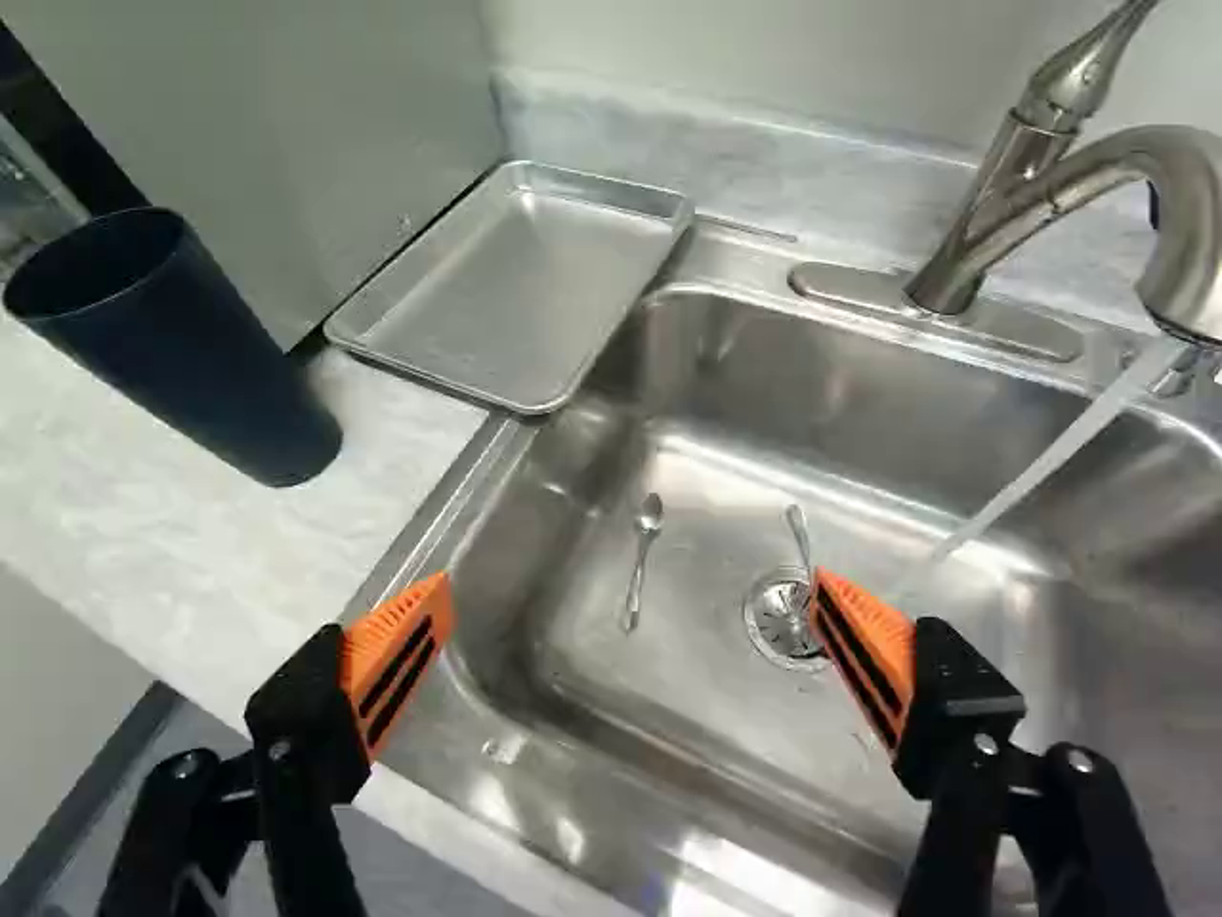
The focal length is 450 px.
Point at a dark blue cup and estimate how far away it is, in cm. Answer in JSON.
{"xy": [128, 295], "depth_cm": 19.8}
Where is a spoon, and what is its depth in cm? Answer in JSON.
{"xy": [646, 520], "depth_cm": 53.4}
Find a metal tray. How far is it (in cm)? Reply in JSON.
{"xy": [499, 306], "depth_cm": 43.0}
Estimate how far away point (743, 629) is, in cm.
48.8
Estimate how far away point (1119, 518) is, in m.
0.409
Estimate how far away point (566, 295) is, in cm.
43.7
